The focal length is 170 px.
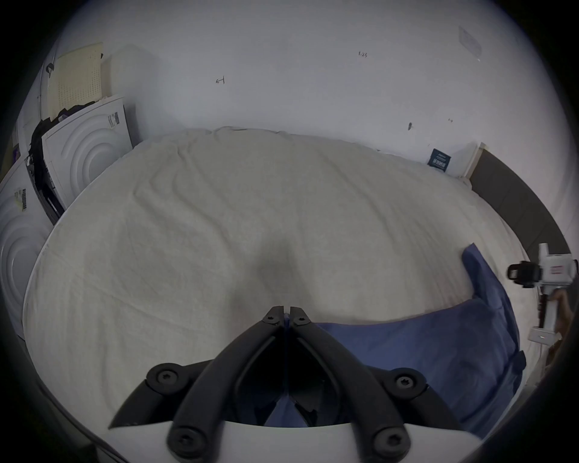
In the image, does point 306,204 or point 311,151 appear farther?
point 311,151

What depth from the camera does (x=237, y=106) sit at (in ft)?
2.164

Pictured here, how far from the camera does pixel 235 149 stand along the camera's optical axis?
47.9cm

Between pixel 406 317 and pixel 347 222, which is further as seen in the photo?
pixel 347 222

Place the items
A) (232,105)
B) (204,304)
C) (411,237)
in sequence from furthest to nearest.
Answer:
(232,105), (411,237), (204,304)

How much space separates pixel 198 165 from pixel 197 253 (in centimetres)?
29.8

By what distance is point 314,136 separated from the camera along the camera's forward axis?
0.693m

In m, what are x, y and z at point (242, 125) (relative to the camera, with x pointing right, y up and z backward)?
(-0.238, 0.532, -0.731)

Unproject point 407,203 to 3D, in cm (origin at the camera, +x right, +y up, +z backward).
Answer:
(30.2, 7.4, -37.0)

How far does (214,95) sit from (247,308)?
927mm

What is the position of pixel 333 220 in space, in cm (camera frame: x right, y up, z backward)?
(7.6, 2.1, -28.9)

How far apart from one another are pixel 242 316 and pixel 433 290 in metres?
0.291

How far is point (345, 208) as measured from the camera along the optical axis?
0.319 metres

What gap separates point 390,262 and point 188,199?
37.4 centimetres

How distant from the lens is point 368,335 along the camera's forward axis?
16.4 centimetres

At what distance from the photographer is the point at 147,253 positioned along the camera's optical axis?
20.0 centimetres

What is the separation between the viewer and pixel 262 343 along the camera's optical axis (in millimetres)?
68

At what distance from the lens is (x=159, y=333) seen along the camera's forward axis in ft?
0.451

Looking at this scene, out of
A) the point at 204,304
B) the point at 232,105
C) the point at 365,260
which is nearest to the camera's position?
the point at 204,304

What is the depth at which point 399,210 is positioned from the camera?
34.1 cm

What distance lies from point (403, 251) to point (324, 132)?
711 millimetres

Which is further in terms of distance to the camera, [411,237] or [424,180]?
[424,180]

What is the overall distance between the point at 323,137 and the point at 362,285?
0.774 metres
